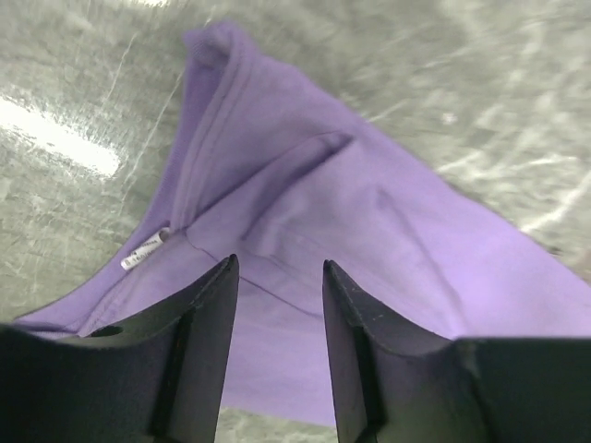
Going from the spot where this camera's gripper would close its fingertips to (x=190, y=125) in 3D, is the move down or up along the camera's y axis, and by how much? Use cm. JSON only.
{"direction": "up", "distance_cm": 6.5}

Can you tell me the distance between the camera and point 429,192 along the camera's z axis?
232 millimetres

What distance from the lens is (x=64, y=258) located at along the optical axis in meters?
0.183

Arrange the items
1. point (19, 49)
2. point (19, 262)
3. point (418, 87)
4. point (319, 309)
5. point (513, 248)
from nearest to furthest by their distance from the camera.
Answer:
point (19, 49) < point (19, 262) < point (418, 87) < point (319, 309) < point (513, 248)

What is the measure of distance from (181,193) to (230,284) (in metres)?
0.075

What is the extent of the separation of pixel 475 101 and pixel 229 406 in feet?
0.870

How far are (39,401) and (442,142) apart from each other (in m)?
0.227

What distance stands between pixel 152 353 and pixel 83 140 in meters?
0.137

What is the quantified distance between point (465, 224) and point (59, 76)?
0.823 ft

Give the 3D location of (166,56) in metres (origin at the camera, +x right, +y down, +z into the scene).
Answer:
(-0.056, -0.073, 0.157)

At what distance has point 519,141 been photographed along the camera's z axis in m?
0.238

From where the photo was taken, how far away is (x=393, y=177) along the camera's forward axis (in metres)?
0.219

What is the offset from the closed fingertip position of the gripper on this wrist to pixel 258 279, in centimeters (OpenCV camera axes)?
(-1.6, 1.5, 6.8)

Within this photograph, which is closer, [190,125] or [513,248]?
[190,125]

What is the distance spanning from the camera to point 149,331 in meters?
0.074

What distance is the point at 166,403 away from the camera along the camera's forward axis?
68 millimetres

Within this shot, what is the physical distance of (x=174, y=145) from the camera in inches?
6.86

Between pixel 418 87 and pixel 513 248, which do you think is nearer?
pixel 418 87

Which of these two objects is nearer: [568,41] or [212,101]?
[212,101]

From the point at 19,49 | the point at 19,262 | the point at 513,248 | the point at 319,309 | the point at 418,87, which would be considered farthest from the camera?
the point at 513,248

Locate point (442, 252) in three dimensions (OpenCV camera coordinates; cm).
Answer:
(10.6, 2.0, 25.8)

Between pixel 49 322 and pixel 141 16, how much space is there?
6.44 inches

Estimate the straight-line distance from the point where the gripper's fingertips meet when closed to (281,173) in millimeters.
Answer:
61

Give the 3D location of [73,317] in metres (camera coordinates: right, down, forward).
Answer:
(-0.122, 0.052, 0.198)

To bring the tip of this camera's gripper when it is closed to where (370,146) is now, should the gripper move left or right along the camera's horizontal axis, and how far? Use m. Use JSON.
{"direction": "right", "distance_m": 0.049}

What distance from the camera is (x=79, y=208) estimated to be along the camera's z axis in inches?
6.86

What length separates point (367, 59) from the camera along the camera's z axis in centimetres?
18.4
